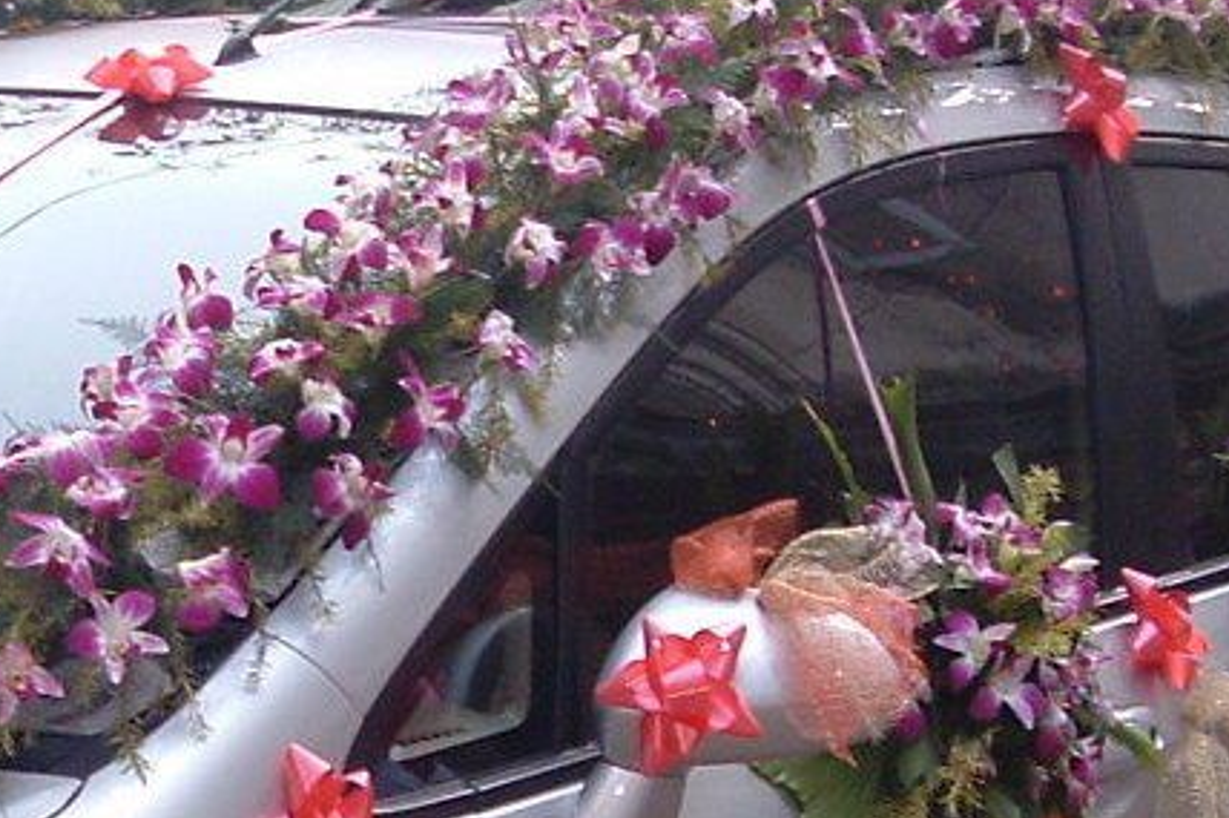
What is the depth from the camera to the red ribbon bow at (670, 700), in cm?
330.7
